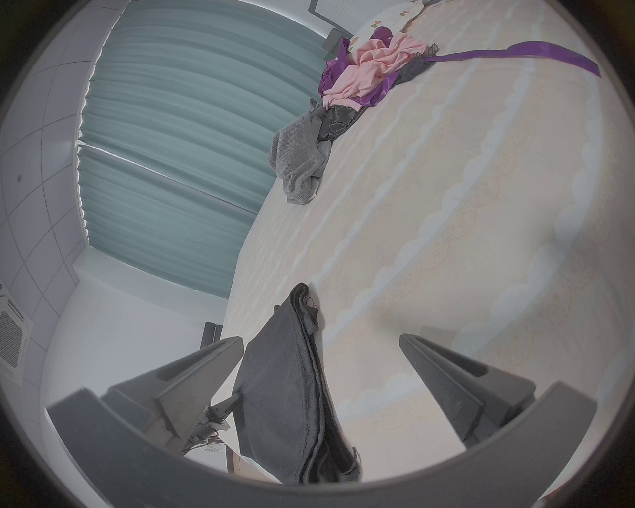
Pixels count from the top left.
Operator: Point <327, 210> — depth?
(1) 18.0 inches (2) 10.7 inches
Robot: 2
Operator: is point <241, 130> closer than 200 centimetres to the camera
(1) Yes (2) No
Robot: 1
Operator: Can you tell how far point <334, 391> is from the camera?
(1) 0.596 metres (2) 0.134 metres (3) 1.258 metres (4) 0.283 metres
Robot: 2
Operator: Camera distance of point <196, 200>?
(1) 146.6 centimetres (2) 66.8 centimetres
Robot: 1
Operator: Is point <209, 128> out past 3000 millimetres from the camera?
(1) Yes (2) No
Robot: 2
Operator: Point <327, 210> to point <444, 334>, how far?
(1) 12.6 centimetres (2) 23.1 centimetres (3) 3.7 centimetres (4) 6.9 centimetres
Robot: 2
